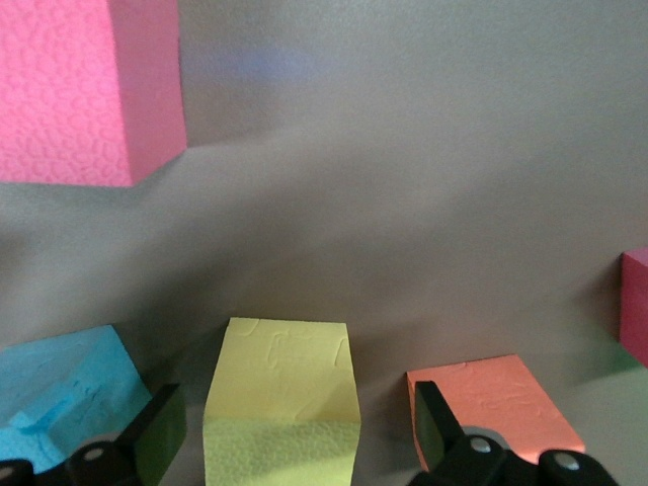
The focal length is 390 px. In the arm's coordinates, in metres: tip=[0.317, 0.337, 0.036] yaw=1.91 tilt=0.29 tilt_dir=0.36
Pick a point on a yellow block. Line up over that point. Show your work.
Yellow block: pixel (284, 405)
Going straight down, the gripper lands at: (300, 387)
Gap right in the image ≈ -0.006 m
Gap up in the image ≈ 0.001 m
Image right, in the arm's axes = (cos(yaw), sin(yaw)) = (cos(1.91), sin(1.91)) = (-0.333, 0.943)
Image up, in the arm's axes = (-sin(yaw), cos(yaw)) = (-0.943, -0.333)
Move = gap right * image right + gap up * image up = -0.006 * (-0.333, 0.943) + 0.001 * (-0.943, -0.333) = (0.001, -0.006) m
New position = tip + move = (0.317, 0.337) + (0.001, -0.006) = (0.318, 0.331) m
Length of the move = sqrt(0.001^2 + (-0.006)^2) = 0.006 m
Lined up to begin with (within 0.02 m)? 0.006 < 0.02, so yes
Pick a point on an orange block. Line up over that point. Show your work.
Orange block: pixel (491, 400)
Going straight down, the gripper lands at: (300, 387)
Gap right in the image ≈ 0.091 m
Gap up in the image ≈ -0.027 m
Image right, in the arm's axes = (cos(yaw), sin(yaw)) = (cos(1.91), sin(1.91)) = (-0.333, 0.943)
Image up, in the arm's axes = (-sin(yaw), cos(yaw)) = (-0.943, -0.333)
Move = gap right * image right + gap up * image up = 0.091 * (-0.333, 0.943) + (-0.027) * (-0.943, -0.333) = (-0.005, 0.095) m
New position = tip + move = (0.317, 0.337) + (-0.005, 0.095) = (0.312, 0.432) m
Length of the move = sqrt((-0.005)^2 + 0.095^2) = 0.095 m
Lined up to begin with (within 0.02 m)? 0.095 >= 0.02, so no
